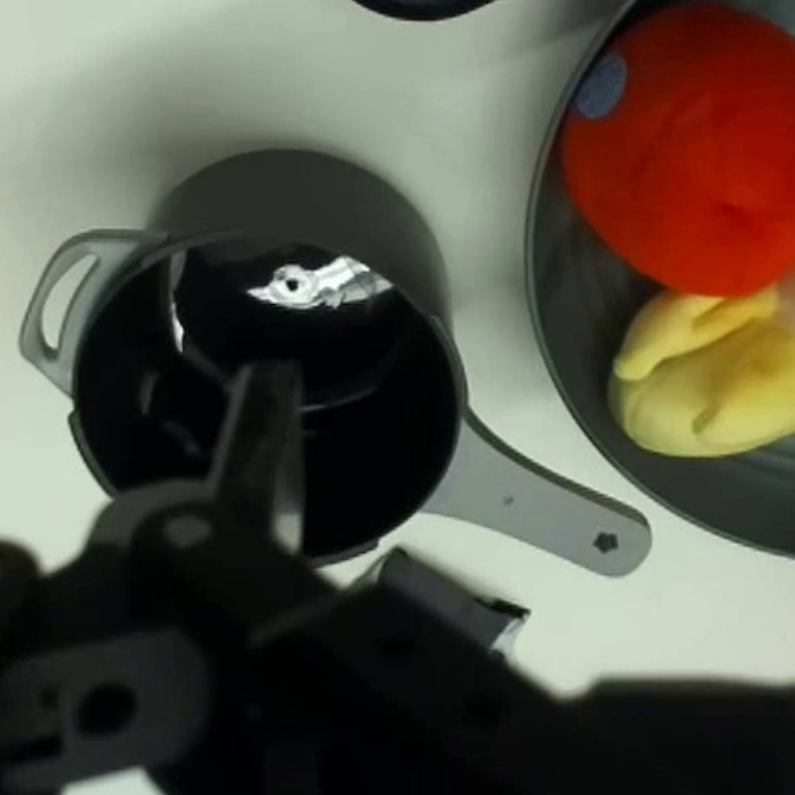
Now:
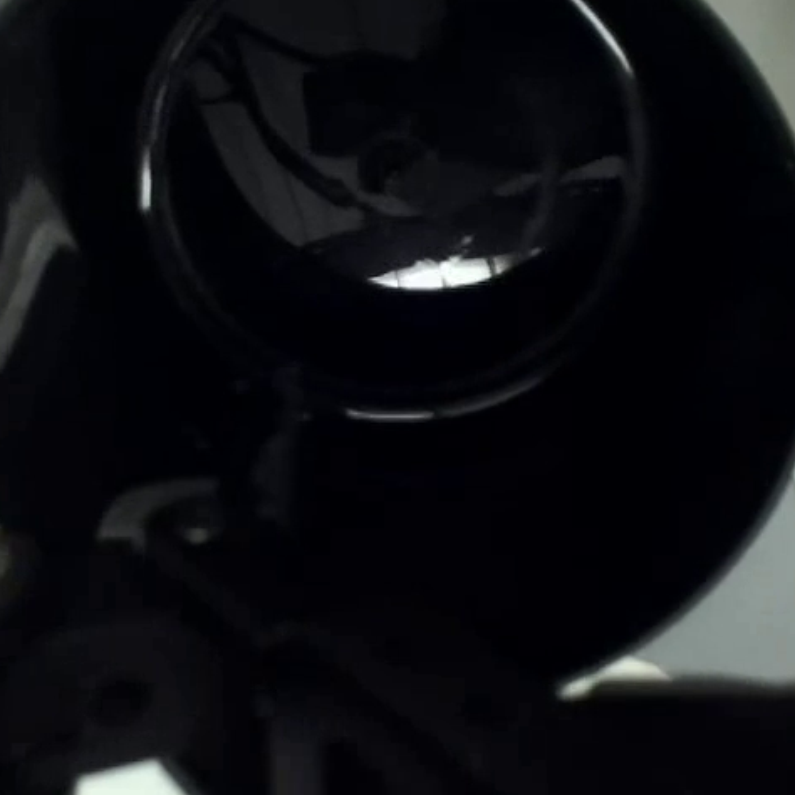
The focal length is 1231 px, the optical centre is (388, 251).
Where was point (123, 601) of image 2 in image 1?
on the gripper
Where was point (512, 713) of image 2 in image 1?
on the gripper
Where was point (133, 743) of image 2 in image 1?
on the gripper
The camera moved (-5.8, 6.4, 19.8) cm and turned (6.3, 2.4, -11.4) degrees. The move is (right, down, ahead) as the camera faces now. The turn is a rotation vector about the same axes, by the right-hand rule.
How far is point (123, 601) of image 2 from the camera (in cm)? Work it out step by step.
Same point in image 1: it moves with the camera, so can't triangulate
Estimated depth ≈ 11.1 cm
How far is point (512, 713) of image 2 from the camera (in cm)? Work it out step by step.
Same point in image 1: it moves with the camera, so can't triangulate
Estimated depth ≈ 8.5 cm
